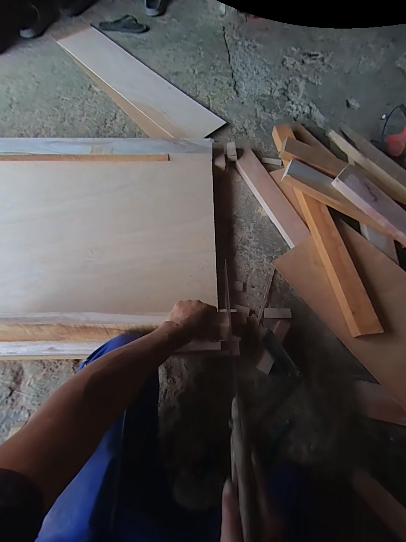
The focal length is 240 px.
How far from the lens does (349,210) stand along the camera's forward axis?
73.1 centimetres

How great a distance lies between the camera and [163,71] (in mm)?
1208

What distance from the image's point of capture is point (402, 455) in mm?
584

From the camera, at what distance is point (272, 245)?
2.639 ft

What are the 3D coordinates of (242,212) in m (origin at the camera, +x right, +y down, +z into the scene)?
(0.141, -0.206, 0.858)

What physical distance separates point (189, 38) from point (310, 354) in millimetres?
1679

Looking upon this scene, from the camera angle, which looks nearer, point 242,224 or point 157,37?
point 242,224

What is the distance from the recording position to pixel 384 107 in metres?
1.101

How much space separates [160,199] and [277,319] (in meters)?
0.546

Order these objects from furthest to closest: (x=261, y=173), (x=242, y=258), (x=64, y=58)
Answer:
(x=64, y=58), (x=261, y=173), (x=242, y=258)

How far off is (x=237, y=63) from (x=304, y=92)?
0.385 metres

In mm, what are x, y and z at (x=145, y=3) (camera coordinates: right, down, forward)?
(-353, -1635, 1475)

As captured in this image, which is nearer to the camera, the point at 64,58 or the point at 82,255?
the point at 82,255

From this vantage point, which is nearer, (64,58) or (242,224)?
(242,224)

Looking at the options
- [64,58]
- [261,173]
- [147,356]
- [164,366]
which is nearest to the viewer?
[147,356]

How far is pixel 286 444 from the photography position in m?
0.572

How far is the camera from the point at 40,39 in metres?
1.320

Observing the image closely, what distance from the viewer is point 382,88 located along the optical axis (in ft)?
3.817

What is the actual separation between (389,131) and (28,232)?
1.463 m

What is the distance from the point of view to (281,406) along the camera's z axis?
608 mm

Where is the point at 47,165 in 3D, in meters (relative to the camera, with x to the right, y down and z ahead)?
(-0.550, -0.371, 0.853)

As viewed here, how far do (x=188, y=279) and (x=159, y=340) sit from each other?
11.91 inches

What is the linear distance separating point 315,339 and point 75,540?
0.620 meters
